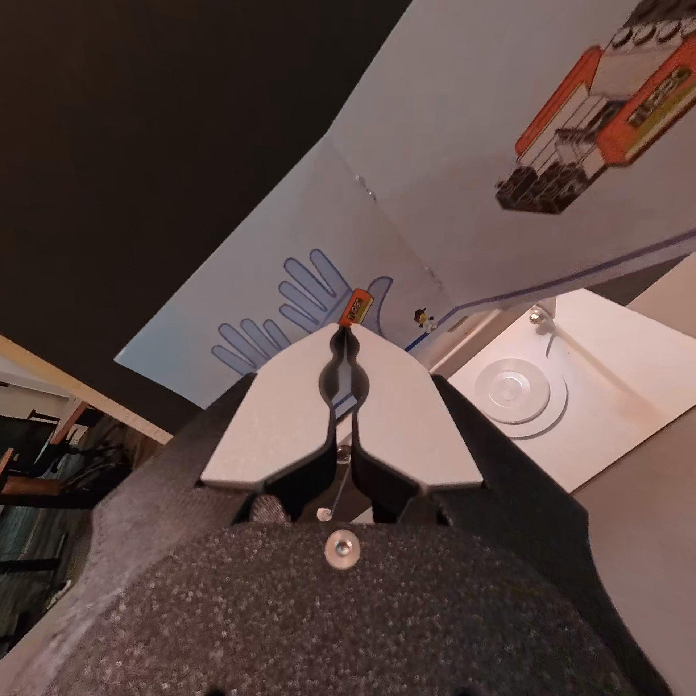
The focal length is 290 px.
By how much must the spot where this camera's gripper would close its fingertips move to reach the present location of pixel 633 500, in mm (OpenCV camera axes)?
(199, 114, 58)

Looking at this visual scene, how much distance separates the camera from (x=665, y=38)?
66mm

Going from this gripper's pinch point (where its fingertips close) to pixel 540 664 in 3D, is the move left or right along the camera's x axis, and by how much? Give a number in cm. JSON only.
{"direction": "right", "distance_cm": 2.7}

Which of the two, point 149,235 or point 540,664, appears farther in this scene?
point 149,235

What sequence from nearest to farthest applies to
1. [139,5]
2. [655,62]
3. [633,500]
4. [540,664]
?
[540,664] → [655,62] → [139,5] → [633,500]

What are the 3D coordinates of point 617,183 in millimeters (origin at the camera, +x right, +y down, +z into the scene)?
(79, -48, 86)

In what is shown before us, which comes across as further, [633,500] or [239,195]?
[633,500]

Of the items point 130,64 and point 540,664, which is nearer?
point 540,664

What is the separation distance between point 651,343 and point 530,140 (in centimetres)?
23.3

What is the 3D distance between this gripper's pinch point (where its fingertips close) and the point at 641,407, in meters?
0.24

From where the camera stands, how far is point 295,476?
0.07m

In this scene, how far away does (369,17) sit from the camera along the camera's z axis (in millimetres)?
106

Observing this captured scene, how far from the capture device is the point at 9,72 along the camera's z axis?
104 millimetres

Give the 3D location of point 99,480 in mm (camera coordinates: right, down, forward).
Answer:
(-2196, 1168, 2580)

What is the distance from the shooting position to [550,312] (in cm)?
26.0

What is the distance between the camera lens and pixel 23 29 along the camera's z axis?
3.94 inches

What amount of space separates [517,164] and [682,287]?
0.25m

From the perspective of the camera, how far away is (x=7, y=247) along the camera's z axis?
0.12 meters

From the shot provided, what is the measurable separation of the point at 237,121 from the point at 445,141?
8.0 centimetres

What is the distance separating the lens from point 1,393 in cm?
380.0

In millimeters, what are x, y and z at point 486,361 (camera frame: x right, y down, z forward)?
(142, 14, 300)

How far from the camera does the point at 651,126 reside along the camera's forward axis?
0.07m

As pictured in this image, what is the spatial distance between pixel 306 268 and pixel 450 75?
0.08m

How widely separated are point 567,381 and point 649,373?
50mm

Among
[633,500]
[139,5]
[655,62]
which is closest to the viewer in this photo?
[655,62]

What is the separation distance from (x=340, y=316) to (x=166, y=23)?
0.400ft

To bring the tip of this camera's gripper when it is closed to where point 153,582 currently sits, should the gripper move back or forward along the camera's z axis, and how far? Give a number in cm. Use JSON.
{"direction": "back", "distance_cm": 9.9}
